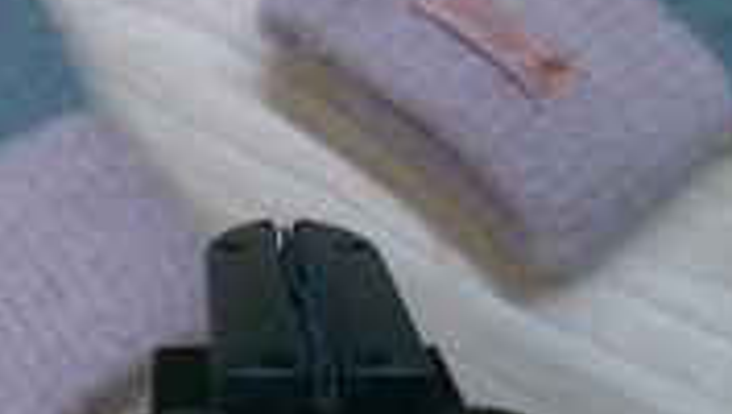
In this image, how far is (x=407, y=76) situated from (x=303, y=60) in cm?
2.3

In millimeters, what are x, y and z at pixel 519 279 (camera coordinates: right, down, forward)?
(28, 14, 176)

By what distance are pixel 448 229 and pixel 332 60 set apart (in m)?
0.039

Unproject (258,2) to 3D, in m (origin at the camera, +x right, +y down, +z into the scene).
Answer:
(-0.023, -0.044, 0.193)

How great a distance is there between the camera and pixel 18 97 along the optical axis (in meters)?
0.170

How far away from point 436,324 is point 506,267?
0.018 meters

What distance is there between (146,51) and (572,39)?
0.277ft

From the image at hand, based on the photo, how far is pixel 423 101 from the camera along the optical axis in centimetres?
16.8

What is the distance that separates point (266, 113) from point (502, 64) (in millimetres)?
47

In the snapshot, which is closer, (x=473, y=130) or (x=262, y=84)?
(x=473, y=130)

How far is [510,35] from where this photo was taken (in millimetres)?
174

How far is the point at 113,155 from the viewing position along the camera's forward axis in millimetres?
168

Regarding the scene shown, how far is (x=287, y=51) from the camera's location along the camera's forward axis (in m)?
0.187

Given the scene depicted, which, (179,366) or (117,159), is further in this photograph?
(117,159)

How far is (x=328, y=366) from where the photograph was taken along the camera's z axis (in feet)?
0.266

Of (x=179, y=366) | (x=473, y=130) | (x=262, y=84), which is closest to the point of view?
(x=179, y=366)

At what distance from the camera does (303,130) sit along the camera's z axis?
0.601 ft

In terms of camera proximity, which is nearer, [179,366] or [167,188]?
[179,366]

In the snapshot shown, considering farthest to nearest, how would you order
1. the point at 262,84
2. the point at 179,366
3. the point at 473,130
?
the point at 262,84, the point at 473,130, the point at 179,366

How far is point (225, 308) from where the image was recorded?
8.6 cm

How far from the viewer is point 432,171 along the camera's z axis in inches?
7.01

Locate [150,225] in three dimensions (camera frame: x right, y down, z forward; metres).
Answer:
(-0.040, 0.003, 0.164)
